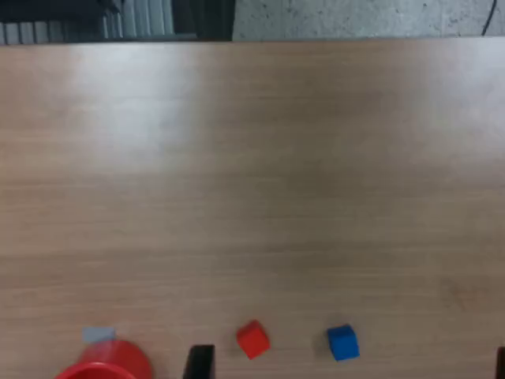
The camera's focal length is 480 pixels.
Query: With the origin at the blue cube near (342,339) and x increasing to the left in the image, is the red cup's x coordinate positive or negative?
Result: Positive.
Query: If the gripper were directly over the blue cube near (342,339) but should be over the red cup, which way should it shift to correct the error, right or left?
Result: Left.
